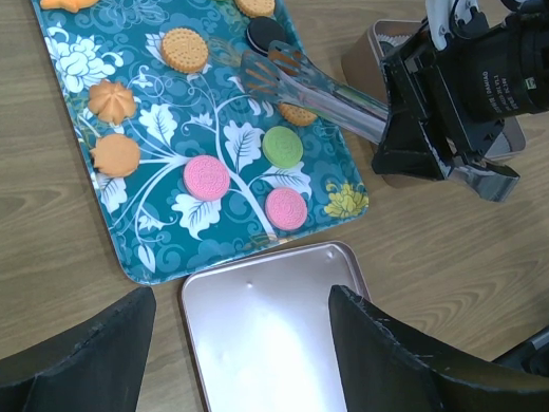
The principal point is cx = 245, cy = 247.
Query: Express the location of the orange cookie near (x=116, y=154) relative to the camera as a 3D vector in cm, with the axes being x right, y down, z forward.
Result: (-11.0, -7.9, 35.2)
